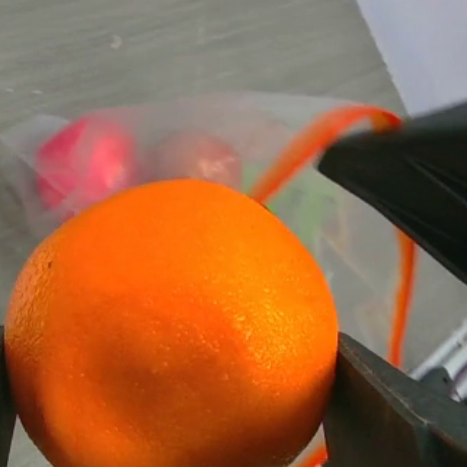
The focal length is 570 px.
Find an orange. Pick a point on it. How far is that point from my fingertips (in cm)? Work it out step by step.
Where the fingertips would meet: at (165, 342), depth: about 14.9 cm
Orange: at (170, 325), depth: about 10.9 cm
Forward = object depth - fingertip depth = 10.9 - 14.9 = -4.0 cm
Right of the fingertips: about 0.2 cm
Down from the fingertips: about -0.8 cm
Total distance = sqrt(forward^2 + right^2 + down^2) = sqrt((-4.0)^2 + 0.2^2 + (-0.8)^2) = 4.1 cm
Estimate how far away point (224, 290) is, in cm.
11.0
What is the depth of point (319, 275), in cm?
12.4
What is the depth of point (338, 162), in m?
0.226
